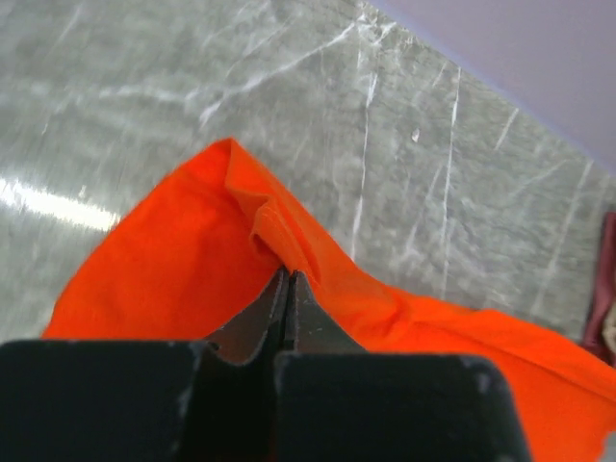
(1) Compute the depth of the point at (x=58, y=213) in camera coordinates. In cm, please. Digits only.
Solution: 22.5
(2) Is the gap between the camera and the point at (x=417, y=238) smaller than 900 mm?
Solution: yes
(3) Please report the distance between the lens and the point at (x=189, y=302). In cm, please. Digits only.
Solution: 24.9
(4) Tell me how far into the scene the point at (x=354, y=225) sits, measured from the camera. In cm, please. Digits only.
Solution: 31.6
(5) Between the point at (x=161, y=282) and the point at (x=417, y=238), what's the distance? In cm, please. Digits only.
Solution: 22.3
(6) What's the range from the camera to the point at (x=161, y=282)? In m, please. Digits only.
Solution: 0.243
